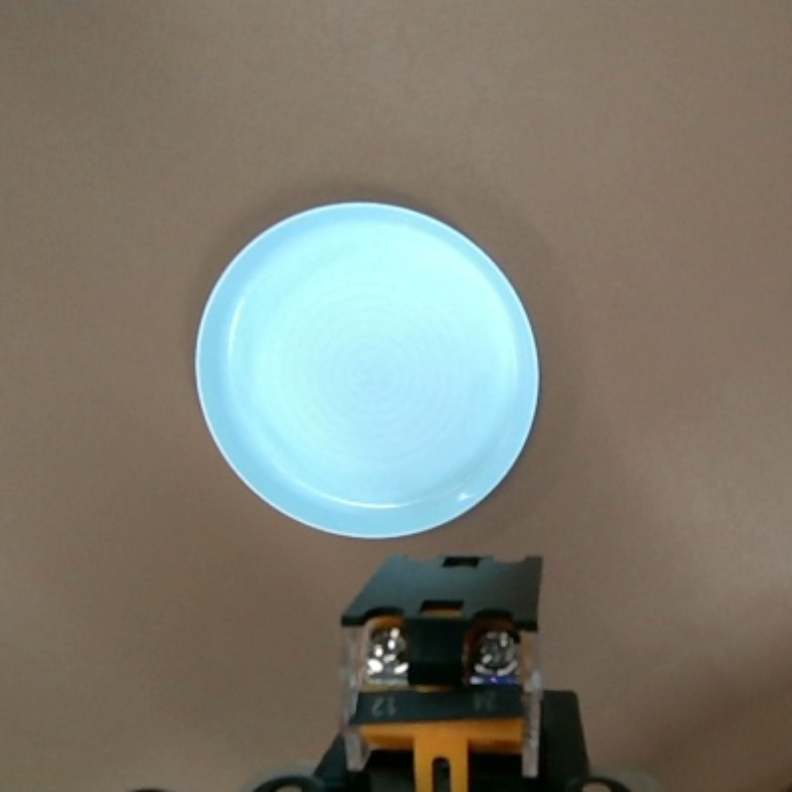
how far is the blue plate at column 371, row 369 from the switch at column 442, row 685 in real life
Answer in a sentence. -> A string stretched from the switch to the blue plate would measure 339 mm.
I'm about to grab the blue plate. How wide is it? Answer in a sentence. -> The width of the blue plate is 186 mm.
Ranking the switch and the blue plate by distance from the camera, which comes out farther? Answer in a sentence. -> Ranking the switch and the blue plate by depth, the farther comes out as the blue plate.
